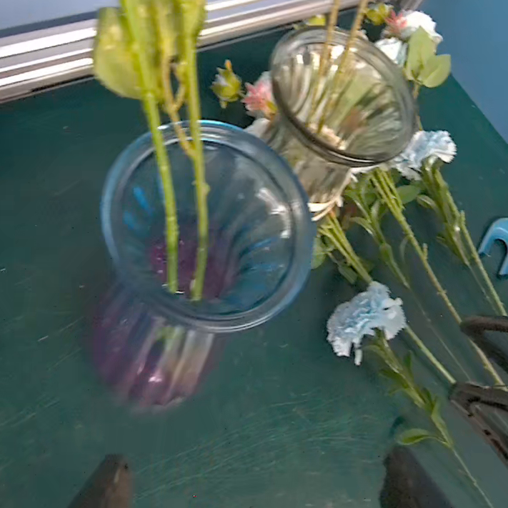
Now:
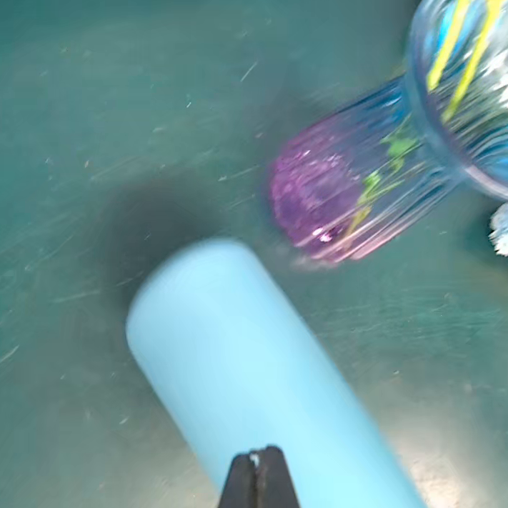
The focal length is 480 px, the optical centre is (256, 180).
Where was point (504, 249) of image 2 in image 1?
[342, 350]
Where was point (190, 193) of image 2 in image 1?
[5, 362]
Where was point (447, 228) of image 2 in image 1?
[287, 340]
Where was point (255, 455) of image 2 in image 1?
moved
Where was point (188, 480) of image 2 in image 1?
out of view
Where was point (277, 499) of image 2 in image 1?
on the gripper
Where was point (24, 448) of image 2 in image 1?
out of view
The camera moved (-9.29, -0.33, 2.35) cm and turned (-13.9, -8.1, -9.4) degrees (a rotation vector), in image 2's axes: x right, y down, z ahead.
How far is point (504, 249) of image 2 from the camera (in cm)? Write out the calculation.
In image 1: (342, 350)
Lens distortion: small, but non-square pixels can throw off triangulation
Depth by eye ≈ 42.1 cm
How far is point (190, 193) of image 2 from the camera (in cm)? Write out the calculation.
In image 1: (5, 362)
Lens distortion: small, but non-square pixels can throw off triangulation
Depth by eye ≈ 37.8 cm
